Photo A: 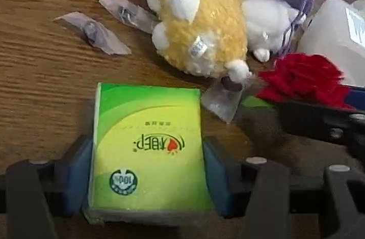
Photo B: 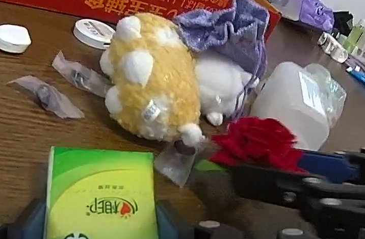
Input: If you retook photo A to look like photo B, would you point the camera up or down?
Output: Up.
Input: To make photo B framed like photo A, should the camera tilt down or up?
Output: Down.
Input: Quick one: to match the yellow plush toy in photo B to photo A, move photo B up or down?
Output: Up.
